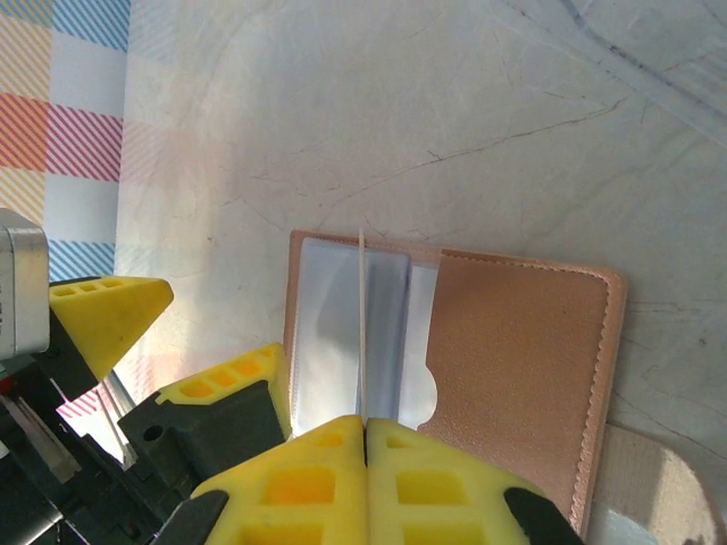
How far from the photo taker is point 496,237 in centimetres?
14.6

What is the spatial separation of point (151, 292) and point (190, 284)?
110 millimetres

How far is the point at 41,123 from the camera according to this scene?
556 mm

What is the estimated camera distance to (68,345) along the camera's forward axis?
226 millimetres

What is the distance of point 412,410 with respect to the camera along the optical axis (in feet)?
0.533

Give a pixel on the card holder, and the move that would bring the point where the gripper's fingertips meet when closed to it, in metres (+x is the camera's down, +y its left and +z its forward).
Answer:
[516,370], offset (-0.006, -0.045, 0.039)

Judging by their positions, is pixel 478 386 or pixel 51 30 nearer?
pixel 478 386

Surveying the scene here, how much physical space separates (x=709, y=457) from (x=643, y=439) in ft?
0.043

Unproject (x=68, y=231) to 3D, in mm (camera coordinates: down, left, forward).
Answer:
(-58, 389, 595)

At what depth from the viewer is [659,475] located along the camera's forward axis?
0.357 feet

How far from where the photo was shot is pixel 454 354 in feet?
0.482

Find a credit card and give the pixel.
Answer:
(361,323)

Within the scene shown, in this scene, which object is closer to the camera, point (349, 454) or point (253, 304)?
point (349, 454)

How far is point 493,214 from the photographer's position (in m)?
0.147

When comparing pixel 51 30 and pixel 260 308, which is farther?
pixel 51 30

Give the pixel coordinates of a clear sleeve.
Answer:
(329, 341)

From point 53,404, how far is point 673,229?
0.222 m

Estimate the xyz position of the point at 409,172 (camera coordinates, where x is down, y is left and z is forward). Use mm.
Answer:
(-40, -20, 176)

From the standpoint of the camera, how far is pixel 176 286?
390 millimetres

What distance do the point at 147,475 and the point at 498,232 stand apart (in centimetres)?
14.4
